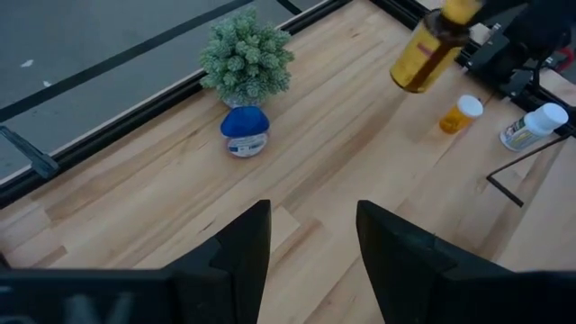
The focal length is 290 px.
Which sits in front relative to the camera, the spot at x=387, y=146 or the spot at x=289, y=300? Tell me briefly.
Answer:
The spot at x=289, y=300 is closest.
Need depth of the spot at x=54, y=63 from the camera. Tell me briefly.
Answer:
Its depth is about 152.2 cm.
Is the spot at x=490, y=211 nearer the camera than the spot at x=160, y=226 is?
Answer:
No
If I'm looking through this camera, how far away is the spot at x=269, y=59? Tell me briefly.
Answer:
That's 41.9 cm.
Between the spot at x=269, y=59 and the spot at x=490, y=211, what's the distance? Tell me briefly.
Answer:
Close to 45.2 cm.
